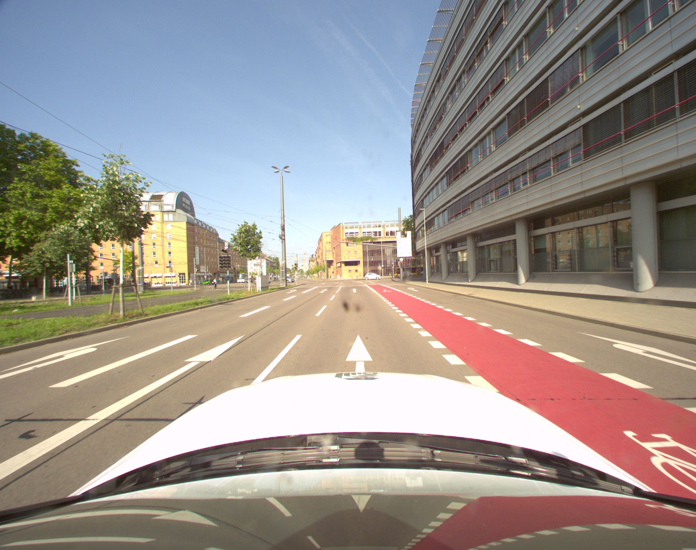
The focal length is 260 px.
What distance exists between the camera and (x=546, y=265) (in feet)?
48.4

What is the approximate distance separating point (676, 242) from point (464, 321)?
8.47 m

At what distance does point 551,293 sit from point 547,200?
4.60m

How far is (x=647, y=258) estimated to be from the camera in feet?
30.7

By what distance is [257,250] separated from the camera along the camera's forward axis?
21520mm

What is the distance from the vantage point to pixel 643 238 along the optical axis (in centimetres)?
942

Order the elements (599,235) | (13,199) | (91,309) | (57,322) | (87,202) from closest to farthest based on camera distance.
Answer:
(87,202), (57,322), (599,235), (91,309), (13,199)

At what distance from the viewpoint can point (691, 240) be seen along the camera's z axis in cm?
879

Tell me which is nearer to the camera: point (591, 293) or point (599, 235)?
point (591, 293)

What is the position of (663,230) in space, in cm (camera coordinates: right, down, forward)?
(1149, -156, 962)

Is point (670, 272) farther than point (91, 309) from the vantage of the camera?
No

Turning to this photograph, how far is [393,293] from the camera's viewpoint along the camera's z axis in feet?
62.0

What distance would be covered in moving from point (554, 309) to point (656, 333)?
10.7ft

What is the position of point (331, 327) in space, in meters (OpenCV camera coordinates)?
(-0.61, 1.53, 7.48)

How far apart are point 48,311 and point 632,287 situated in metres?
29.3

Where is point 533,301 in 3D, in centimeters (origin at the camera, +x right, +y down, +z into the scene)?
(796, 120, 1149)

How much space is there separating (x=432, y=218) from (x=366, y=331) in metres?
25.0

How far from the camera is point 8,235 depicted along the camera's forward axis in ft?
93.5

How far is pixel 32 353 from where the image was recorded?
207 inches

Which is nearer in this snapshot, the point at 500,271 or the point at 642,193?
the point at 642,193

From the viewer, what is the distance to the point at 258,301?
15.1 m

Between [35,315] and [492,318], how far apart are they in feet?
70.6

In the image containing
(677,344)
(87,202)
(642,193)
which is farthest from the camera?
(642,193)
